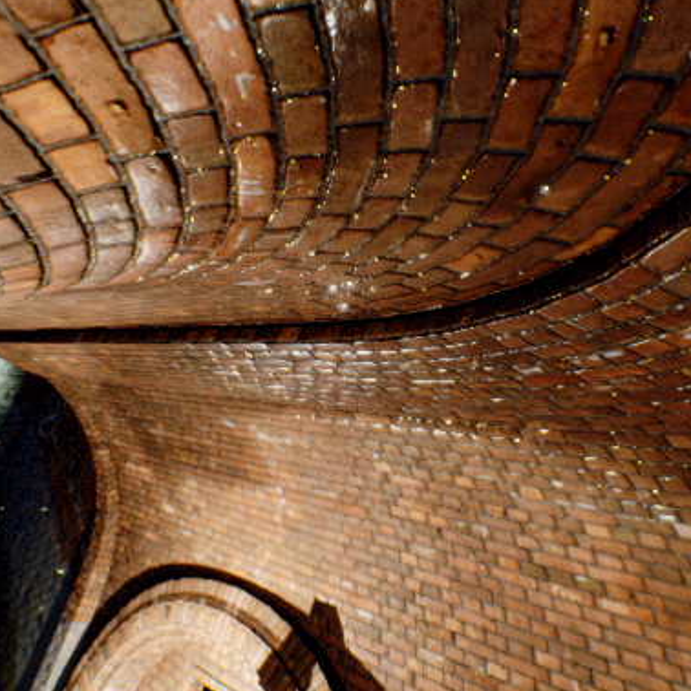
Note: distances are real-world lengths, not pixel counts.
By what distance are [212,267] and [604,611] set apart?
2878 millimetres

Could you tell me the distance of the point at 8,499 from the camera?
984 centimetres

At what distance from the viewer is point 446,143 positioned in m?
1.12

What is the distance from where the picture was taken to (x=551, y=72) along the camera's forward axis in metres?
0.96

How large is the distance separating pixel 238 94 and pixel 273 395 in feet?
9.45

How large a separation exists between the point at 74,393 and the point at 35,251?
616cm

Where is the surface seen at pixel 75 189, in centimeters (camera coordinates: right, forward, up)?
(-48, 102, 28)

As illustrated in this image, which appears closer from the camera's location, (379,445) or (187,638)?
(379,445)

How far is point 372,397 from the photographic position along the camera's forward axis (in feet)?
9.90

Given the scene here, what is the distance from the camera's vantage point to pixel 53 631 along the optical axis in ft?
24.1

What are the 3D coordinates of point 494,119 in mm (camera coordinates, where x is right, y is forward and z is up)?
(276, 1063, 421)

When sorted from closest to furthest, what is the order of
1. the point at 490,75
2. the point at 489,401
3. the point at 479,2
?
the point at 479,2 < the point at 490,75 < the point at 489,401

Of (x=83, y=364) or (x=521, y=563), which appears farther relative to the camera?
(x=83, y=364)

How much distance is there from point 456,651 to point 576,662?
846 mm

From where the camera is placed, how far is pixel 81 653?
22.3 ft

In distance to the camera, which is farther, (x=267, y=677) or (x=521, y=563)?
(x=267, y=677)

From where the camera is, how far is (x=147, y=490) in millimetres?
6640

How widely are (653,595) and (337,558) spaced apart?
2360mm

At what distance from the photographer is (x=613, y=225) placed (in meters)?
1.39

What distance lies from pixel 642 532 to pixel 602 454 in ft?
1.64

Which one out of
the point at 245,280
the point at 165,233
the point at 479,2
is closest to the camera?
the point at 479,2

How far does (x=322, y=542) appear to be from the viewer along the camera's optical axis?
4.76 m

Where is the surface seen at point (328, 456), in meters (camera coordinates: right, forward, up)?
(-0.12, 4.26, -0.78)
